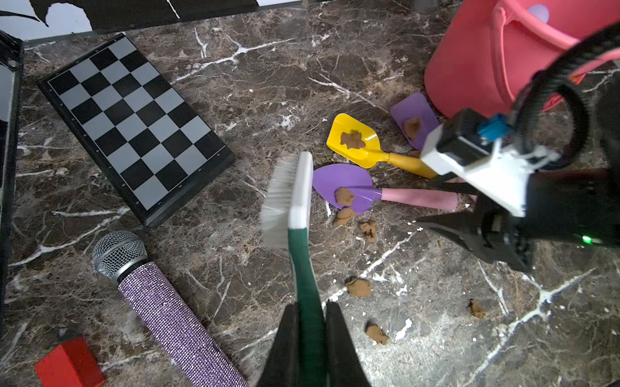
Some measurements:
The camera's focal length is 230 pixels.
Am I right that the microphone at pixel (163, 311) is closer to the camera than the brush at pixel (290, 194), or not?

No.

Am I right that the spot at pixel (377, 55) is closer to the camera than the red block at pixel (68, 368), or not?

No.

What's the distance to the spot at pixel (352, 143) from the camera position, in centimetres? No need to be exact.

~36 centimetres.

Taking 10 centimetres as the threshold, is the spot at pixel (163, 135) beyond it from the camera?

Yes.

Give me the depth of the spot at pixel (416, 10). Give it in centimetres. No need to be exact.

~47 centimetres.

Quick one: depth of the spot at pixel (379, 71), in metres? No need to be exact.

~0.42 metres.

